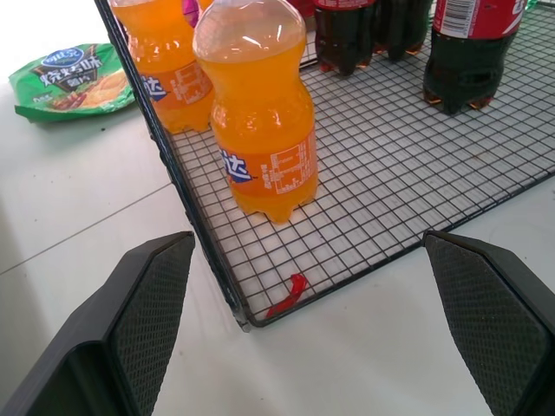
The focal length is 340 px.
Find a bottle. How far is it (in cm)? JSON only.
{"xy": [249, 42], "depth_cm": 16.0}
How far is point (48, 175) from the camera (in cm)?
30.8
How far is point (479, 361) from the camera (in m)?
0.076
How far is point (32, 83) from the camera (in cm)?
38.6
